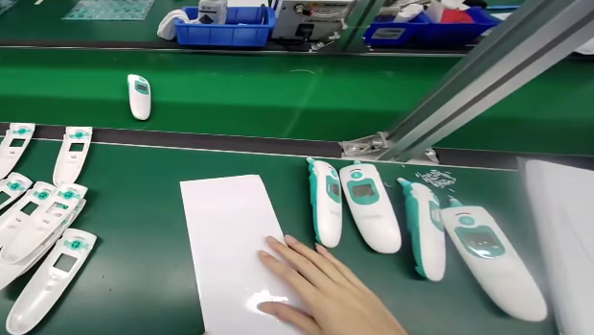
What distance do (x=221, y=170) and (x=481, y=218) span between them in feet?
0.964

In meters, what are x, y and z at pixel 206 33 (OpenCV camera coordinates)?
(-0.170, -0.371, 0.581)

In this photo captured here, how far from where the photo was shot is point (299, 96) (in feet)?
2.827

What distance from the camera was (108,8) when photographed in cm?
67.1

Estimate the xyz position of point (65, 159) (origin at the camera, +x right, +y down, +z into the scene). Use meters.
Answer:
(-0.325, -0.009, 0.360)

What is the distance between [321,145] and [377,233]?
0.556 ft

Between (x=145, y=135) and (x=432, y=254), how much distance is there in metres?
0.391

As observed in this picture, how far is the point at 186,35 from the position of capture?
575 millimetres

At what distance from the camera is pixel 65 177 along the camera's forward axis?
0.341 meters

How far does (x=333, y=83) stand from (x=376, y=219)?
0.538 metres

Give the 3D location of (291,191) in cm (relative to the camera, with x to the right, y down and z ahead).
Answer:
(-0.9, 4.2, 43.6)

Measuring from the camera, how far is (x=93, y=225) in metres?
0.334

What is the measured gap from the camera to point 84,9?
2.128 feet

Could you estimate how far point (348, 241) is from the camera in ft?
1.374

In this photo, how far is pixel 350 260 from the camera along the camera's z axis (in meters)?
0.405

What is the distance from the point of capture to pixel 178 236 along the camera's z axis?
358mm
